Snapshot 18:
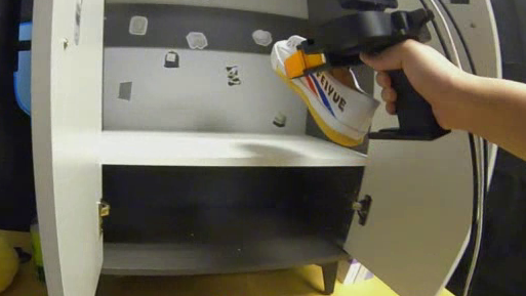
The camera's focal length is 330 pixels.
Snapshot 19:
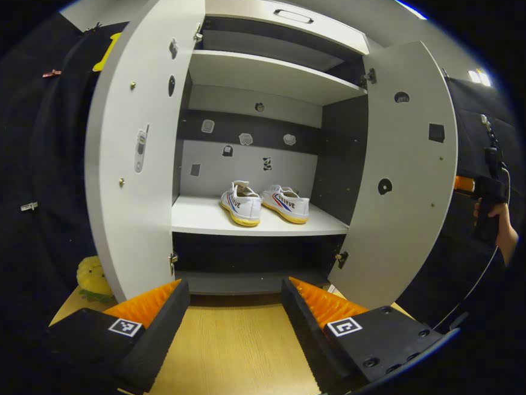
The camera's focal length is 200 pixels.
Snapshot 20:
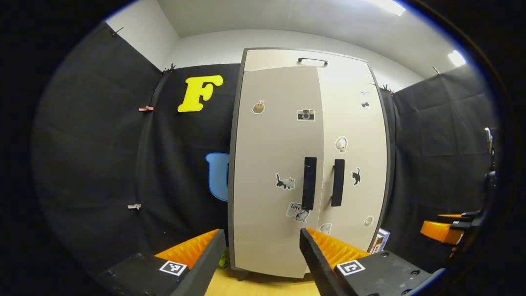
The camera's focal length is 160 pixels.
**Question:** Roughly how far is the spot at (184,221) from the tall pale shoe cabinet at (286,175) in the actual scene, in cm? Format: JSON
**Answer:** {"result_cm": 77}

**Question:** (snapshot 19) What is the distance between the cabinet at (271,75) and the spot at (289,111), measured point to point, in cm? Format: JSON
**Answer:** {"result_cm": 22}

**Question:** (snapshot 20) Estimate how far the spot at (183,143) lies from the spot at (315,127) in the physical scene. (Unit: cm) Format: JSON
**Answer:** {"result_cm": 77}

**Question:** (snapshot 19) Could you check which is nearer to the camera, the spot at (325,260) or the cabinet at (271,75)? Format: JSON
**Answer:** {"result": "cabinet at (271,75)"}

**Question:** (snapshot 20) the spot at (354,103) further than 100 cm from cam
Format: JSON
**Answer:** {"result": false}

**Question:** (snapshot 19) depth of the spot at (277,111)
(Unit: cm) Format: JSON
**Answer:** {"result_cm": 63}

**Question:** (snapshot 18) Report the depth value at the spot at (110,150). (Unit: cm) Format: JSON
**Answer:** {"result_cm": 44}

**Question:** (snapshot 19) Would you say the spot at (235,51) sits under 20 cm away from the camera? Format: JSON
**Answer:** {"result": false}

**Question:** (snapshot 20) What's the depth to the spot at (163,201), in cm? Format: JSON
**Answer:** {"result_cm": 77}

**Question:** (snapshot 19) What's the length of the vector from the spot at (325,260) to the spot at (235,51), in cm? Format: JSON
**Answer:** {"result_cm": 87}

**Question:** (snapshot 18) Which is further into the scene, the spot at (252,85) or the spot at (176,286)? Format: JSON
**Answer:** {"result": "spot at (252,85)"}

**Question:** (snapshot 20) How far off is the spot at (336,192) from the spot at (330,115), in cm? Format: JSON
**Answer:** {"result_cm": 24}

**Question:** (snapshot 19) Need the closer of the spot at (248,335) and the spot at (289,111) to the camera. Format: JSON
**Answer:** {"result": "spot at (248,335)"}

